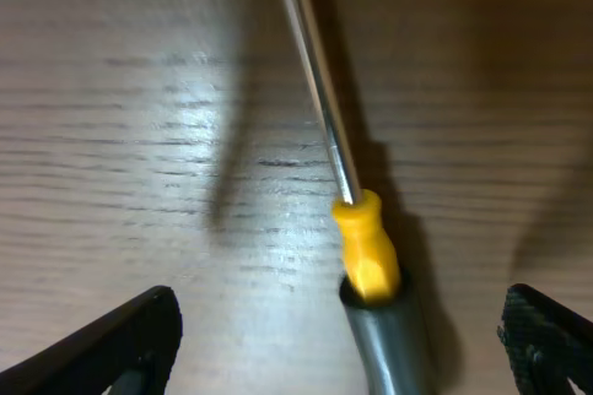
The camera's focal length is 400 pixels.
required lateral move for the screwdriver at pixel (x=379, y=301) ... Right.
